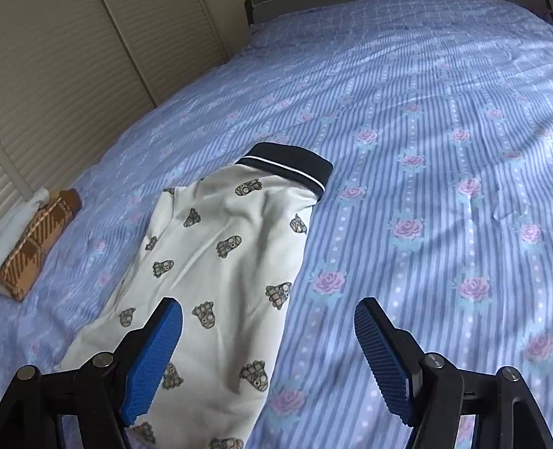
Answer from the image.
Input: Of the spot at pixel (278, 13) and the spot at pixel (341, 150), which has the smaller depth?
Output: The spot at pixel (341, 150).
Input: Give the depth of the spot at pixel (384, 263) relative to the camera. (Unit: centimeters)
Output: Approximately 19.3 cm.
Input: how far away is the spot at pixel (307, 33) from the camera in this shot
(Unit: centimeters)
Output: Approximately 100.7 cm.
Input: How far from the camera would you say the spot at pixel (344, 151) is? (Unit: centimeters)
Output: Approximately 29.1 cm.
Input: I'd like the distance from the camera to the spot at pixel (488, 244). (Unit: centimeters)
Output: Approximately 16.6 cm.
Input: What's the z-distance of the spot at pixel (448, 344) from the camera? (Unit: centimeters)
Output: Approximately 13.8 cm.
